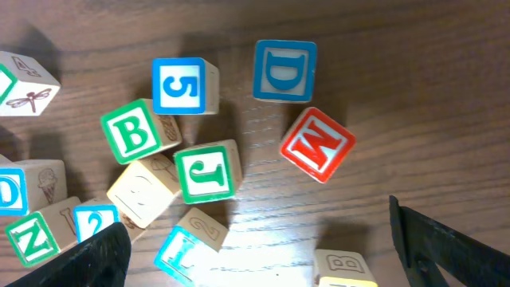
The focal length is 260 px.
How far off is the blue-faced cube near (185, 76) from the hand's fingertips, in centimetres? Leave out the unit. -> 9.0
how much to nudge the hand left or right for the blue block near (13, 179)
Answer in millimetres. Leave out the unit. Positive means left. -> 148
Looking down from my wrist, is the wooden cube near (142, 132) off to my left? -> Yes.
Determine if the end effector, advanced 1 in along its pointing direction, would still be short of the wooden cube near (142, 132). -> Yes.
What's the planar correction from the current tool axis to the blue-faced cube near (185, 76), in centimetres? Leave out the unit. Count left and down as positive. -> [3.6, -4.6]
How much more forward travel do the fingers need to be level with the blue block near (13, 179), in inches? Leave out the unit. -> 2.4
